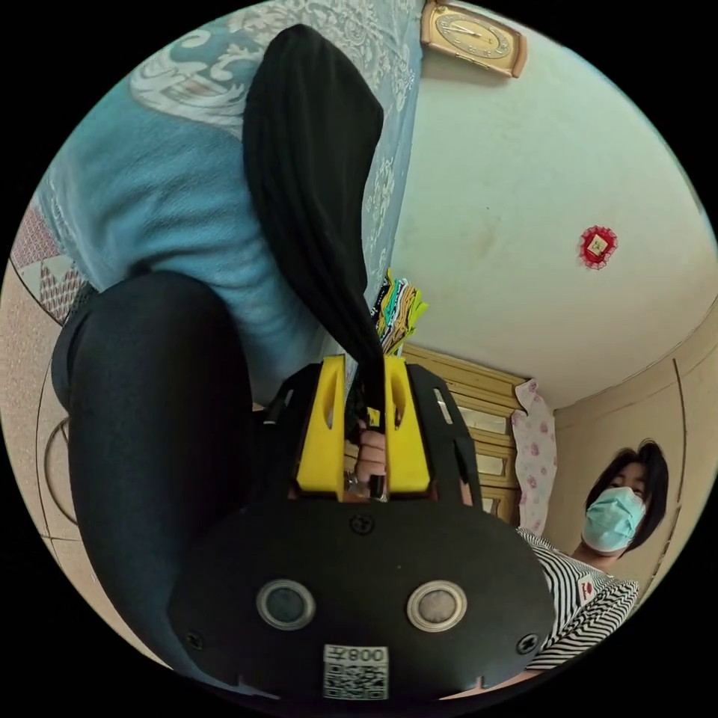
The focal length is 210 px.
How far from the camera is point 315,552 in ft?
0.131

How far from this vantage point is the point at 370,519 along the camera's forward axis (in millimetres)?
48
